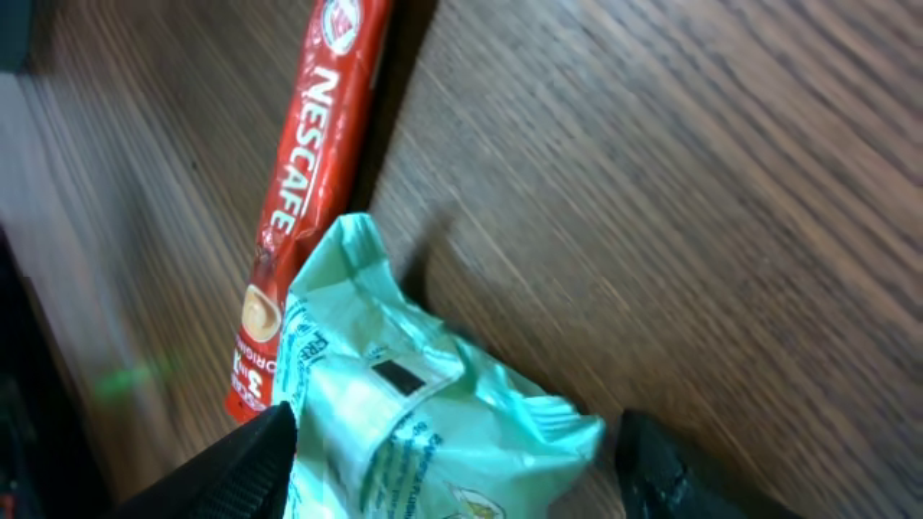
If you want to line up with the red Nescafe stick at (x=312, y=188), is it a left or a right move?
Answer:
left
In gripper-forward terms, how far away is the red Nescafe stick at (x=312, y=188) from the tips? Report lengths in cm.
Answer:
5.0 cm
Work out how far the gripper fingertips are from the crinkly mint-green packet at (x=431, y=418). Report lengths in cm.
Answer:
1.2 cm
